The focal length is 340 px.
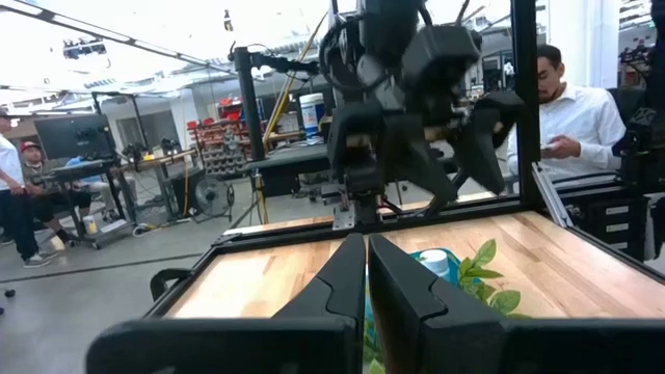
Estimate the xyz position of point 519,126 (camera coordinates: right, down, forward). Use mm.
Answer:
(406, -142, 739)

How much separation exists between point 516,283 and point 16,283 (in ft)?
13.281

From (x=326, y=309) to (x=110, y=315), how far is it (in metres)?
2.721

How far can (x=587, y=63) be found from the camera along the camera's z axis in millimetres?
3255

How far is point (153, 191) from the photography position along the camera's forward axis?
13.064ft

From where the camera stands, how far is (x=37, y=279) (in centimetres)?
294.8

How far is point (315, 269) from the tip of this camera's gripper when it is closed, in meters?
0.565

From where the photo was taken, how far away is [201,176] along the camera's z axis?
3.844 meters

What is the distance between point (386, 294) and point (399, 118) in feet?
0.696

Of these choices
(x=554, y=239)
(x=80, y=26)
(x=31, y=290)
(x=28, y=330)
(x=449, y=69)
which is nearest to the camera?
(x=449, y=69)

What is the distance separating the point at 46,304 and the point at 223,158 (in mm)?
2027

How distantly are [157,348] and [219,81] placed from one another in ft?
15.763

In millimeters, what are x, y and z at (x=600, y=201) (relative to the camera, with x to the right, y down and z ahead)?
(608, 24, 764)

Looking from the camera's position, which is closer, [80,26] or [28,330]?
[28,330]

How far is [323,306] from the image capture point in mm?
62

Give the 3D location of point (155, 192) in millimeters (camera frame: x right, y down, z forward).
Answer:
(-2145, 27, 3984)

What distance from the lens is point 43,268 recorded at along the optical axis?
10.489ft

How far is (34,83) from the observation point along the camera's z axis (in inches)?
150.48

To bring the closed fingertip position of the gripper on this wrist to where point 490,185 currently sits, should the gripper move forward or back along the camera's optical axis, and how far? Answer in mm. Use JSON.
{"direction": "forward", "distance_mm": 170}

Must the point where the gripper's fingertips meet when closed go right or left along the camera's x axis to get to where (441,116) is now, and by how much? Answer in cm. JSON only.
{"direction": "right", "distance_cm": 7.9}

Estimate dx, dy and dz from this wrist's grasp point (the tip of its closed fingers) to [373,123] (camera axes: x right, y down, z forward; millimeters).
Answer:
(21, -74, 167)

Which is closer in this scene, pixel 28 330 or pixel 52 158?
pixel 28 330

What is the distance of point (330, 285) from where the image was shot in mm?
70

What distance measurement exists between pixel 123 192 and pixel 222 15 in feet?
7.812

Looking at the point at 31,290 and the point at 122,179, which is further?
the point at 122,179

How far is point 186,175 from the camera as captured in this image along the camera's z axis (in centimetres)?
375.7

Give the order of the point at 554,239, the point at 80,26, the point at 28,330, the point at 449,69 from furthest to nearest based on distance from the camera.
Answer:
the point at 80,26 → the point at 28,330 → the point at 554,239 → the point at 449,69
